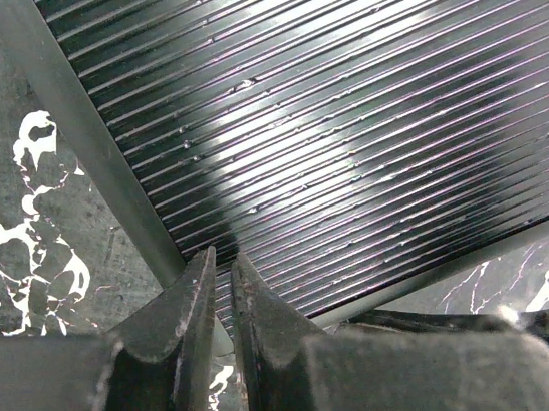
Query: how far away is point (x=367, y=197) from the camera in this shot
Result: I'd say 0.153 m.
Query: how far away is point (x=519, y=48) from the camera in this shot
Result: I'd say 0.140 m.
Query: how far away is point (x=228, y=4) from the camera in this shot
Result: I'd say 0.112 m.
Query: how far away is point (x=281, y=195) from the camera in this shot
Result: I'd say 0.144 m.
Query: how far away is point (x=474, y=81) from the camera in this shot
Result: I'd say 0.141 m.
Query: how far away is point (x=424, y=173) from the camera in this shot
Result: I'd say 0.154 m.
